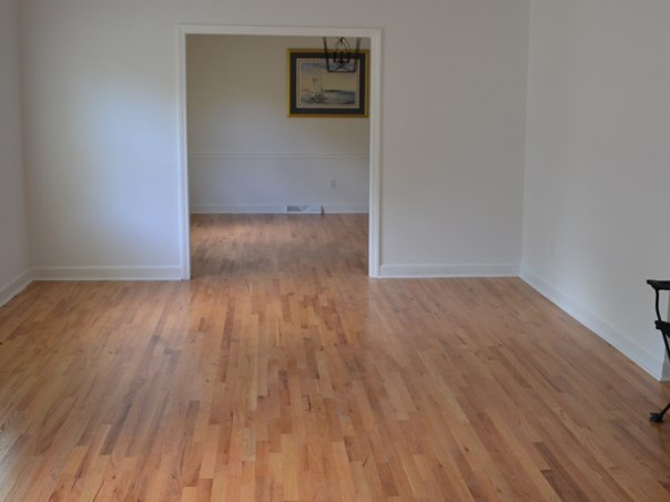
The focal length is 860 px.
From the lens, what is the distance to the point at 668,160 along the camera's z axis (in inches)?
179

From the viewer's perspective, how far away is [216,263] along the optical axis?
784 cm

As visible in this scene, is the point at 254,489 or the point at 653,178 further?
the point at 653,178

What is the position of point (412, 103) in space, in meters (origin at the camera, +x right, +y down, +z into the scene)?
(0.62, -1.19, 6.91)

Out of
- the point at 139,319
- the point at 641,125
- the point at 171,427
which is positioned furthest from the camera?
the point at 139,319

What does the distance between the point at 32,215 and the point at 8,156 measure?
2.26ft

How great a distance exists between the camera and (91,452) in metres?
3.74

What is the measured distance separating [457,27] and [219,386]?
12.3 feet

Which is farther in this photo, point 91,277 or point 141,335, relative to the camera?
point 91,277

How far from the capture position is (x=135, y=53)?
264 inches

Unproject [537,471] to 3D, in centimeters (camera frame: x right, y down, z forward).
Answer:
(84, 91, 355)

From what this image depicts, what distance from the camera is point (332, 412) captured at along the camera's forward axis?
4193 millimetres

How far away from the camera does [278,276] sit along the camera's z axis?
7.29 metres

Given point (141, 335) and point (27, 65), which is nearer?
point (141, 335)

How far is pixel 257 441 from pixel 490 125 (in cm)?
400

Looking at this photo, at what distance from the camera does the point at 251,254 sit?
8257mm

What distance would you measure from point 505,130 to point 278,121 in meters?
4.30

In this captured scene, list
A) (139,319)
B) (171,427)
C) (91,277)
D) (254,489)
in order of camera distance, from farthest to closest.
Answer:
(91,277) → (139,319) → (171,427) → (254,489)

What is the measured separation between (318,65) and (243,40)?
0.97m

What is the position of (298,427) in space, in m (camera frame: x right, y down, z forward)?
(-0.17, 0.82, 4.02)

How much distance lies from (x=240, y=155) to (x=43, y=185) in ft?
13.5

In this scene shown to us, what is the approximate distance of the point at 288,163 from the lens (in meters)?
10.8

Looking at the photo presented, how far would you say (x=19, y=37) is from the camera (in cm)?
658
